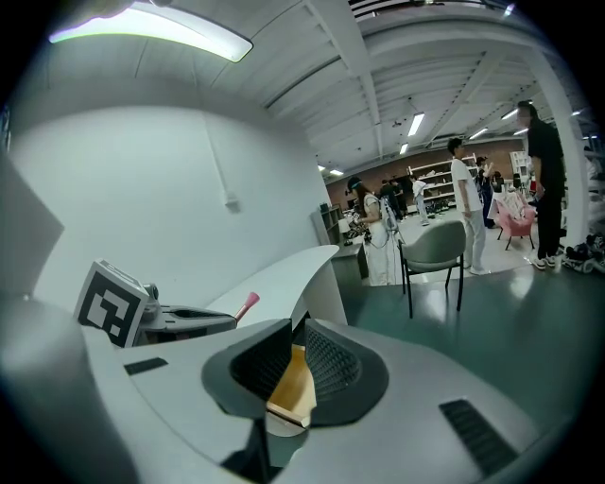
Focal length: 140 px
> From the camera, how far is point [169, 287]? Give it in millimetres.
583
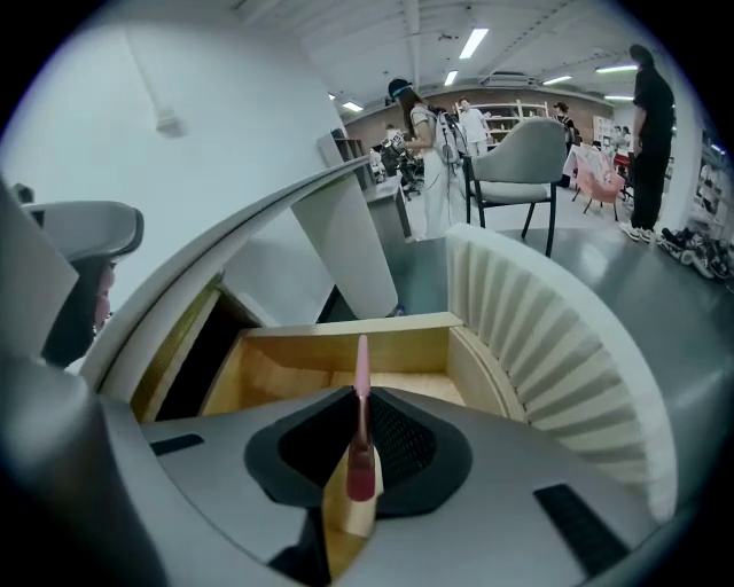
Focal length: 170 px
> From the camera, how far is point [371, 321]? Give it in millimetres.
154
